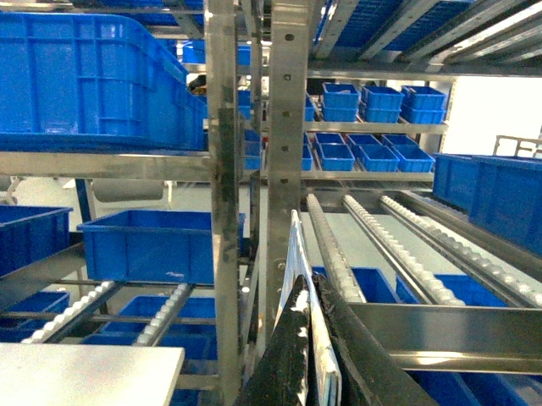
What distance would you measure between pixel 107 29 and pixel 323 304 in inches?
20.29

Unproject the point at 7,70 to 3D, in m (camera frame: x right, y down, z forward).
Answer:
(-0.367, -0.189, 0.458)

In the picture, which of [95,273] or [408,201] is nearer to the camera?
[95,273]

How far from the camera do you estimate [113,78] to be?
46.5 centimetres

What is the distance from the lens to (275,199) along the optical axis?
0.538 metres

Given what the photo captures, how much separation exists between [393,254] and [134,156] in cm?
55.7

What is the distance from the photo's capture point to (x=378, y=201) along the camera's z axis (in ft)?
4.273

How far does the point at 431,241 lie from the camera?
0.861 meters

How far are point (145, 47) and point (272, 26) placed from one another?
0.650ft

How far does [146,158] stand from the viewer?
0.481 m

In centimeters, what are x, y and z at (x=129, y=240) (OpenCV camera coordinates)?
(-44.0, 8.8, 100.3)

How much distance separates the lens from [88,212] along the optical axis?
4.221ft

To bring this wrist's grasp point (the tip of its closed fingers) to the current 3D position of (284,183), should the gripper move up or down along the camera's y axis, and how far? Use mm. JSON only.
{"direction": "up", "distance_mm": 64}

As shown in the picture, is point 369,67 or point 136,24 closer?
point 136,24

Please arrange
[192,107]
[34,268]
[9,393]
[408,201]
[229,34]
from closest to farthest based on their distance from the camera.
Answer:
[229,34] → [9,393] → [192,107] → [34,268] → [408,201]

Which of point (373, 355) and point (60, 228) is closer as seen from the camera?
point (373, 355)

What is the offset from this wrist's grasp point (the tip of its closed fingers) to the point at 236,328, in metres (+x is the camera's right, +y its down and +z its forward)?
(-0.087, 0.192, 0.521)

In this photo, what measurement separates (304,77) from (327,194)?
857 millimetres

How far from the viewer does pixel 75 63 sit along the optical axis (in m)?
0.456

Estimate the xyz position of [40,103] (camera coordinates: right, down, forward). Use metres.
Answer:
(-0.330, -0.148, 0.468)

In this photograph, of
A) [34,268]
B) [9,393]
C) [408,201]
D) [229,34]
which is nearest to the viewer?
[229,34]

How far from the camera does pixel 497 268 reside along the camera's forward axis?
0.664 meters

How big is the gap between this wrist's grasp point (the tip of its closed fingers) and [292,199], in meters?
0.440

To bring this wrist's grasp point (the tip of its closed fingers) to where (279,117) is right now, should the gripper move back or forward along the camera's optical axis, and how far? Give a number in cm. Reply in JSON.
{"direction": "forward", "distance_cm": 39.3}

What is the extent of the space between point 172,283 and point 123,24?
0.752 metres

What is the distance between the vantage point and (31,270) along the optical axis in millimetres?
1018

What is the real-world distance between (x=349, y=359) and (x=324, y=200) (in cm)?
122.9
